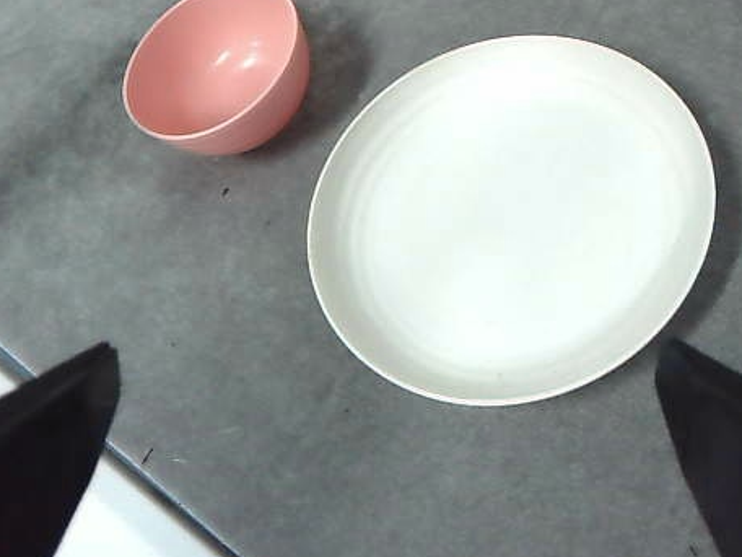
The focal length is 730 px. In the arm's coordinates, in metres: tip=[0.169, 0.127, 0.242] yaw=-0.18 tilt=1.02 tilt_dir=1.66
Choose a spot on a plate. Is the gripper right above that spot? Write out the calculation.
Plate: at (513, 215)
Where the gripper would land: (608, 554)
Offset right in the image ≈ -0.020 m
Offset up in the image ≈ 0.155 m
Image right, in the arm's axes = (cos(yaw), sin(yaw)) = (cos(-0.18), sin(-0.18)) = (0.984, -0.179)
Image up, in the arm's axes = (-sin(yaw), cos(yaw)) = (0.179, 0.984)
Move = offset right × image right + offset up × image up = -0.020 × (0.984, -0.179) + 0.155 × (0.179, 0.984) = (0.008, 0.156) m
Target = tip + move = (0.169, 0.127) + (0.008, 0.156) = (0.177, 0.283) m
Distance to move = √(0.008² + 0.156²) = 0.156 m
Lined up (within 0.02 m)? 0.156 ≥ 0.02, so no
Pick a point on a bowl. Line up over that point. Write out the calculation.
Bowl: at (215, 65)
Where the gripper would land: (608, 554)
Offset right in the image ≈ -0.207 m
Offset up in the image ≈ 0.303 m
Image right, in the arm's axes = (cos(yaw), sin(yaw)) = (cos(-0.18), sin(-0.18)) = (0.984, -0.179)
Image up, in the arm's axes = (-sin(yaw), cos(yaw)) = (0.179, 0.984)
Move = offset right × image right + offset up × image up = -0.207 × (0.984, -0.179) + 0.303 × (0.179, 0.984) = (-0.149, 0.335) m
Target = tip + move = (0.169, 0.127) + (-0.149, 0.335) = (0.020, 0.462) m
Distance to move = √((-0.149)² + 0.335²) = 0.367 m
Lined up to begin with (within 0.02 m)? 0.367 ≥ 0.02, so no
